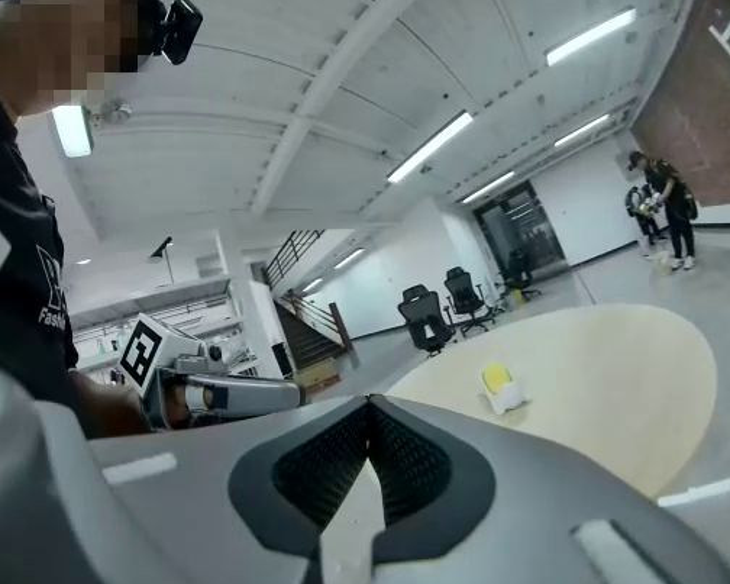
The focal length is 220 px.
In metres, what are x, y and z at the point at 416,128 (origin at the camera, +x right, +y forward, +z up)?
(0.633, 2.329, 2.049)

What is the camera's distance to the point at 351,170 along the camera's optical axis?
2809 millimetres

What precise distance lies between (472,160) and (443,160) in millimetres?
798

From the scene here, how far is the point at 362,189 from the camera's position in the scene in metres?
3.387

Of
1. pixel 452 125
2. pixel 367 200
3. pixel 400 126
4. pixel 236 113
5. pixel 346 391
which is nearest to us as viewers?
pixel 236 113

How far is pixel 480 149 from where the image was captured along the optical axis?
326.5cm

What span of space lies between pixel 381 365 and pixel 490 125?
416.5 centimetres

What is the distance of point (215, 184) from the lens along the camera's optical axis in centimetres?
202.0

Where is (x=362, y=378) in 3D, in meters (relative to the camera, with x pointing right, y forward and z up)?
(-0.035, 3.099, -1.280)

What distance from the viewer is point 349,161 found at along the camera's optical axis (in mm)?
2615

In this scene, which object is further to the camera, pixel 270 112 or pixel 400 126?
pixel 400 126

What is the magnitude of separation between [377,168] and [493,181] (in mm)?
2794

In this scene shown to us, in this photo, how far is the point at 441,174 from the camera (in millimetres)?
3791

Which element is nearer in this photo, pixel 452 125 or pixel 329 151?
pixel 452 125

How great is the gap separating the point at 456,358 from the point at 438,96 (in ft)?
8.756

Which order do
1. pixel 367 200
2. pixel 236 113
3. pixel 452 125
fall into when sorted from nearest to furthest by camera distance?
1. pixel 236 113
2. pixel 452 125
3. pixel 367 200

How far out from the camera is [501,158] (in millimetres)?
3764

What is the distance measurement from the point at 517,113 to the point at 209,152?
13.666 feet

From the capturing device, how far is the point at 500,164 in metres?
3.825

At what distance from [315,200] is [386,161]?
1.214 metres

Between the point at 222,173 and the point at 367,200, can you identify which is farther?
the point at 367,200

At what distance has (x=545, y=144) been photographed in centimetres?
307.6

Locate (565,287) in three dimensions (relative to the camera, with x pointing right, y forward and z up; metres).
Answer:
(3.950, 3.410, 0.085)
